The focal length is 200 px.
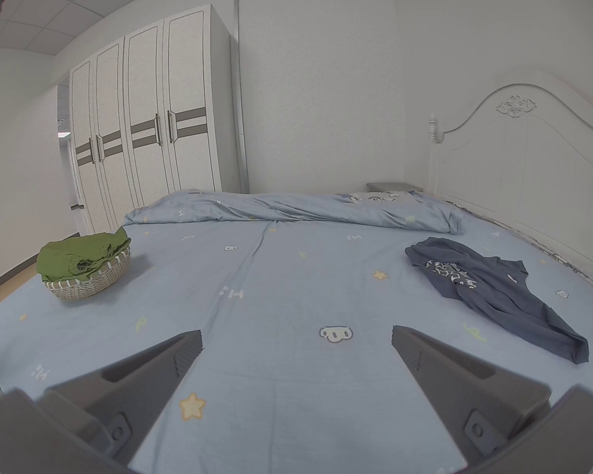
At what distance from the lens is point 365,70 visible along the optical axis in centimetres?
147.7

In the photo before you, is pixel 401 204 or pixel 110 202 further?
pixel 110 202

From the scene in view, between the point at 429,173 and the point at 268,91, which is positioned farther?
the point at 268,91

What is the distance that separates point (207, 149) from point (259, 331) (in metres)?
1.366

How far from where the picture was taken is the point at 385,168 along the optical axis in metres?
1.815

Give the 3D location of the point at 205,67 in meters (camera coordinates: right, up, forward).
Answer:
(-0.621, 1.168, 1.066)

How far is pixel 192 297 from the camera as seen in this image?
399mm

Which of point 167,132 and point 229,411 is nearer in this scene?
point 229,411

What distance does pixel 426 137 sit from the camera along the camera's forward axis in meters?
1.321

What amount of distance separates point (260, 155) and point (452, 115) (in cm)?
156.9

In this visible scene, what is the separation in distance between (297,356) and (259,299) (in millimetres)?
155

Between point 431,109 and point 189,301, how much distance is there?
1808 millimetres

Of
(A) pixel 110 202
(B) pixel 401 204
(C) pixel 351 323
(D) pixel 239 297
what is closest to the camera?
(C) pixel 351 323

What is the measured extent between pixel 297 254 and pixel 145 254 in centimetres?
52.1

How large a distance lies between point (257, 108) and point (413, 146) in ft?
4.718

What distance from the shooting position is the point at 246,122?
168.3 cm

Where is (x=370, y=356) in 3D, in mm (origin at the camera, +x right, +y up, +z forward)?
(109, -175, 263)

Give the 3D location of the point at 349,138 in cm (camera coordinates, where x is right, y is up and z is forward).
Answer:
(49.2, 90.2, 172.9)

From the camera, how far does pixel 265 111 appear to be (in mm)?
1648

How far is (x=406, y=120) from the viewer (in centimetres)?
159.5

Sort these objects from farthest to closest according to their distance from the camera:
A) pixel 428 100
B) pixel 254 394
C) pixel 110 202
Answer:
pixel 110 202, pixel 428 100, pixel 254 394

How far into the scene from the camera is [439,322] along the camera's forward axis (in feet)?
0.993

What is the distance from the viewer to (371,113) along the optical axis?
5.359 feet
